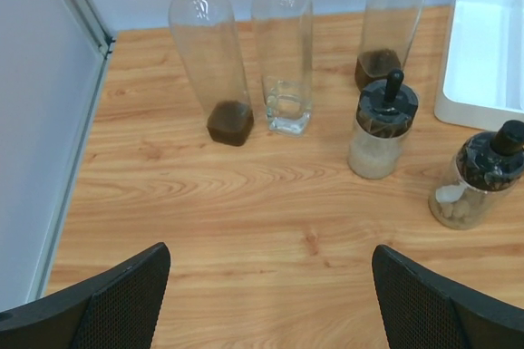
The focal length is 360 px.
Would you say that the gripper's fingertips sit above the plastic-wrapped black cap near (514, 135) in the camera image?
no

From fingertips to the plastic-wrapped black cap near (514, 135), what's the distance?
26.9 cm

